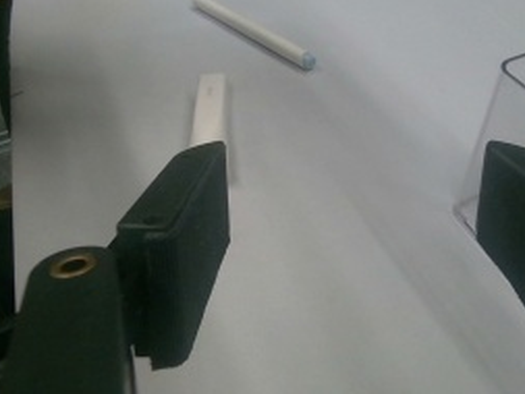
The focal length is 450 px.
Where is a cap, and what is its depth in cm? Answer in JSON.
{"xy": [210, 108], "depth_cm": 29.2}
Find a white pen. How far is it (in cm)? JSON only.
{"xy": [252, 30], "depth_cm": 37.1}
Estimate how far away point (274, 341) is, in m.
0.210
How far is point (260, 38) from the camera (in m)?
0.366
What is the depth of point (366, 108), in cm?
31.9
